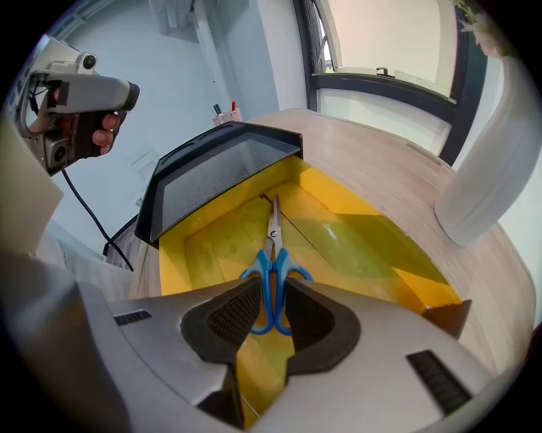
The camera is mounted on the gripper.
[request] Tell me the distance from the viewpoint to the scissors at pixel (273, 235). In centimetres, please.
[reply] 14.3 centimetres
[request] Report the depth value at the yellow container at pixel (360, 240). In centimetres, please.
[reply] 12.3 centimetres
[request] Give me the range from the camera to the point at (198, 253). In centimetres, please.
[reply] 14.5 centimetres
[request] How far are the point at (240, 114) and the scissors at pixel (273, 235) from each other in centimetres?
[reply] 36.9 centimetres
